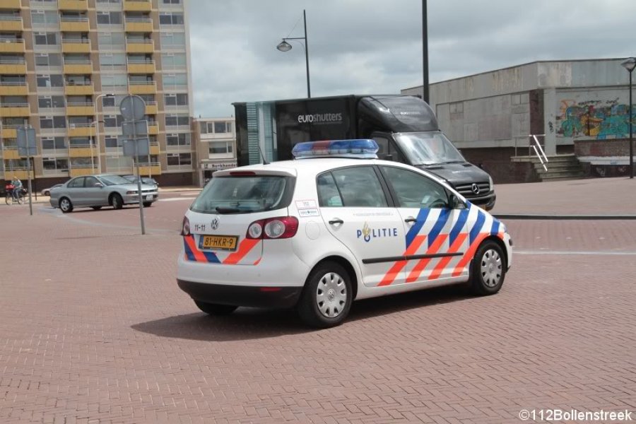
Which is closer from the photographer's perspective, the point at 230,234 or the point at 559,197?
the point at 230,234

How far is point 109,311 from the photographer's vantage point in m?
8.43

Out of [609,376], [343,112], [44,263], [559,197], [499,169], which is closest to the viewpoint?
[609,376]

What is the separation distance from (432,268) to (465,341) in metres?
1.58

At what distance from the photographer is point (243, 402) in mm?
4902

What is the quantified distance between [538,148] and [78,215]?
21.8m

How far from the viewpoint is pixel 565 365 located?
17.9 ft

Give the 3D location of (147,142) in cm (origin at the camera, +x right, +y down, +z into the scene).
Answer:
(-398, -162, 1752)

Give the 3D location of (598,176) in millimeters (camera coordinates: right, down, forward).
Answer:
(12936, -1643, 34562)

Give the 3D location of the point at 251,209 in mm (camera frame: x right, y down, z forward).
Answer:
(-605, -23, 6871)

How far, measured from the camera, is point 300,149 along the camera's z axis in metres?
8.90

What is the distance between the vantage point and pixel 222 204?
7129 millimetres

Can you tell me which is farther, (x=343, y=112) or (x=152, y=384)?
(x=343, y=112)

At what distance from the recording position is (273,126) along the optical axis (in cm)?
1881

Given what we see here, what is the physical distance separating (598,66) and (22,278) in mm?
35753

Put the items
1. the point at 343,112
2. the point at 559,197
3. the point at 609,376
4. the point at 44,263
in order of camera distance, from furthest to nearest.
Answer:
the point at 559,197
the point at 343,112
the point at 44,263
the point at 609,376

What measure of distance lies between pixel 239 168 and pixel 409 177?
1.81 meters

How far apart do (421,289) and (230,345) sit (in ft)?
7.68

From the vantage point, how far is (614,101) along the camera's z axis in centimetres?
3988

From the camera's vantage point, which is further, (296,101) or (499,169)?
(499,169)

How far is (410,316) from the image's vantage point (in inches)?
294

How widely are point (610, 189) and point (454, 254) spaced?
19207 millimetres

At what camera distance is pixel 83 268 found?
12.5m
